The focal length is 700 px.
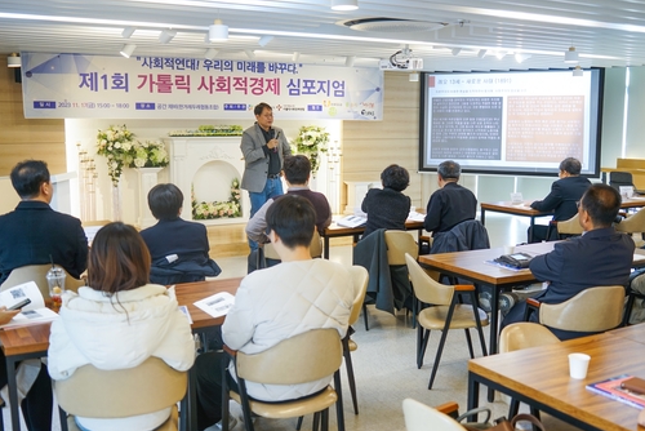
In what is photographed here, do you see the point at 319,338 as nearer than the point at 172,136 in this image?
Yes

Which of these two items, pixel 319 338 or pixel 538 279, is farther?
pixel 538 279

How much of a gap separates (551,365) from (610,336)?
1.81 ft

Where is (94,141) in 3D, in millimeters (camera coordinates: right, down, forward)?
(-2979, -970, 9275)

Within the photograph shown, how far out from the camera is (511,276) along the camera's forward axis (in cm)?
405

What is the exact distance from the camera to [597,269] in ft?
12.0

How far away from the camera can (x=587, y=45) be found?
8078mm

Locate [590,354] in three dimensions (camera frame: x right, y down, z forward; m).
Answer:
(1.02, 0.53, 2.63)

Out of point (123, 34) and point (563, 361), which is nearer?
point (563, 361)

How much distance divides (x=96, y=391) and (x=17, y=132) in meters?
6.83

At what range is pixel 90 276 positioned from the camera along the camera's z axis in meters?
2.61

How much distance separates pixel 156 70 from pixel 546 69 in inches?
212

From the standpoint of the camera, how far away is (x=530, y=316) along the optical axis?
399 cm

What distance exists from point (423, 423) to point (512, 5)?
426cm

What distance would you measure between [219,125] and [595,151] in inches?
210

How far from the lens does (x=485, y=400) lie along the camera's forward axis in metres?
4.02

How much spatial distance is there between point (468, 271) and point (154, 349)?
2.25m

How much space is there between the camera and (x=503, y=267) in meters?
4.29

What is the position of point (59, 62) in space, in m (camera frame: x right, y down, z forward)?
(-3.04, -1.77, 8.23)

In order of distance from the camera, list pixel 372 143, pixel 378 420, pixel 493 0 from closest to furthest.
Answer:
pixel 378 420, pixel 493 0, pixel 372 143

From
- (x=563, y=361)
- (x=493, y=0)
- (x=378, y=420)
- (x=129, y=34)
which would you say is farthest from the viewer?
(x=129, y=34)

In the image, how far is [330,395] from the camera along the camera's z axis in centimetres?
303

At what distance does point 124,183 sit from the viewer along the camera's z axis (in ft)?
30.4
